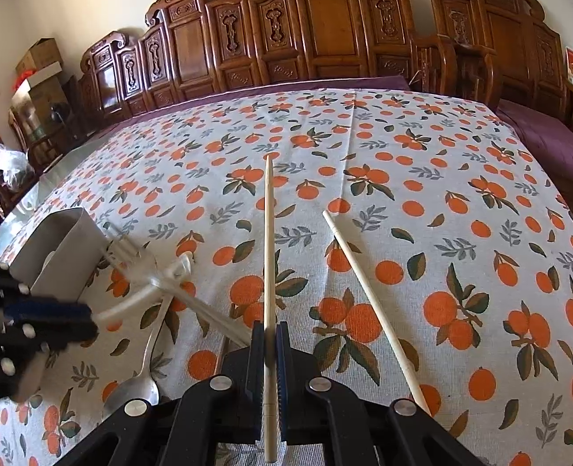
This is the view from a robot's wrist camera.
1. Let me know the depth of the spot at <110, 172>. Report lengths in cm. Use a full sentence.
Along the camera's viewing axis, the spot at <110, 172> is 44.8 centimeters out.
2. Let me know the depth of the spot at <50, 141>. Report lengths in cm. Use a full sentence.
Along the camera's viewing axis, the spot at <50, 141> is 125.8 centimeters out.
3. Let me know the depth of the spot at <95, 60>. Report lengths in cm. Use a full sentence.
Along the camera's viewing axis, the spot at <95, 60> is 123.7 centimeters out.
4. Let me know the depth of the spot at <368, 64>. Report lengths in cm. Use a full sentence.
Along the camera's viewing axis, the spot at <368, 64> is 96.3 centimeters out.
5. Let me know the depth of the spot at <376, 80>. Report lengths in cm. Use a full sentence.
Along the camera's viewing axis, the spot at <376, 80> is 91.4 centimeters out.
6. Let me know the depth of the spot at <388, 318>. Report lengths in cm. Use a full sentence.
Along the camera's viewing axis, the spot at <388, 318> is 16.0 centimeters out.
